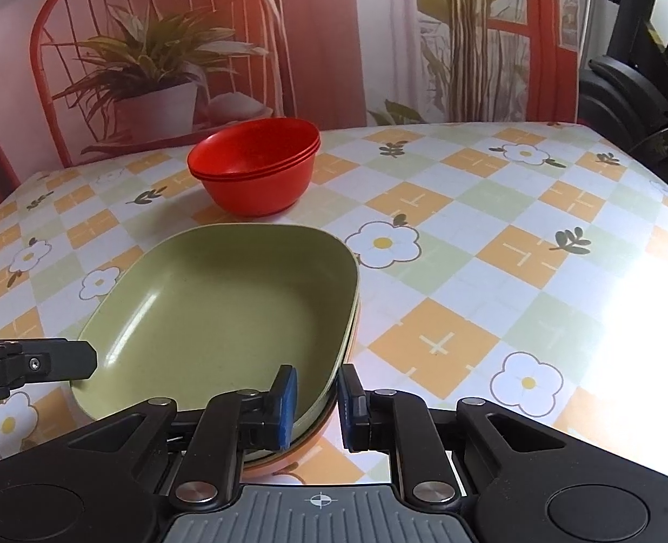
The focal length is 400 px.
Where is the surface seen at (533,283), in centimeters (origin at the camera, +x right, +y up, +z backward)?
(14.1, -0.8, -25.9)

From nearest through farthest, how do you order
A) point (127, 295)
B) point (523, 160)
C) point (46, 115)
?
point (127, 295)
point (523, 160)
point (46, 115)

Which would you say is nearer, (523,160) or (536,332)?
(536,332)

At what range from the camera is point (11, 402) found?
0.211 metres

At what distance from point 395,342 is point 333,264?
0.219ft

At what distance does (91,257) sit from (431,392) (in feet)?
1.057

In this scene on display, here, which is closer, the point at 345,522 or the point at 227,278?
the point at 345,522

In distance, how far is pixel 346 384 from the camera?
0.116 metres

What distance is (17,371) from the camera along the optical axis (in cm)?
12.1

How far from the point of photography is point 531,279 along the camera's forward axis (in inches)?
10.36

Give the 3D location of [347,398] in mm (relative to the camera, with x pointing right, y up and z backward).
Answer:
(4, -34, -106)

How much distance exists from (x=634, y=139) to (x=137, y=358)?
2.691ft

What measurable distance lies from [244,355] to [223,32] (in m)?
0.533

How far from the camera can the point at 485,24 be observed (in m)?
0.532

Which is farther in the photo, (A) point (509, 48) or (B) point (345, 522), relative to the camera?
(A) point (509, 48)

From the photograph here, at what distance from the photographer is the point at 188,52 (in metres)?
0.528

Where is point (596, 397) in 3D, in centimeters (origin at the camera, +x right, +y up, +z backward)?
(15.0, -7.0, -18.6)

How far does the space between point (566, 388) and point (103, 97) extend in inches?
28.06

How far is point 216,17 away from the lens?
496mm

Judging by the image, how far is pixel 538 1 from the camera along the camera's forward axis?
0.500 meters

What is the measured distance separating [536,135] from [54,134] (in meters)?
0.765

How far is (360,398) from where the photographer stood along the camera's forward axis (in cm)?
10.3

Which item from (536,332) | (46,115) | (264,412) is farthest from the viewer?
(46,115)
